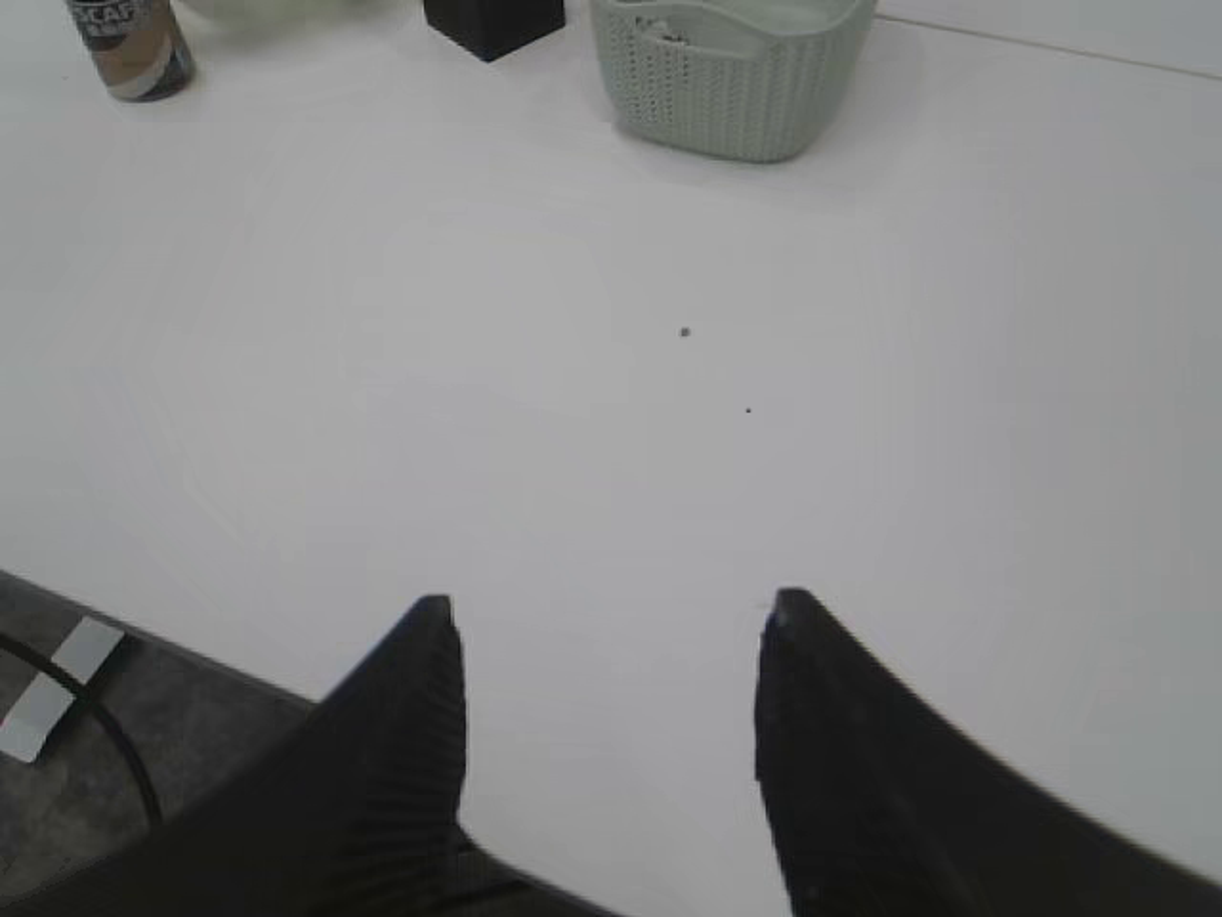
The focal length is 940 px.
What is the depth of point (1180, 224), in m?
0.511
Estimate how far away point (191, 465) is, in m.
0.428
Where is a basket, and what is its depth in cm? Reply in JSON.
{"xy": [718, 77], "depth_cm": 50.6}
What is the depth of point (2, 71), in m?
0.633
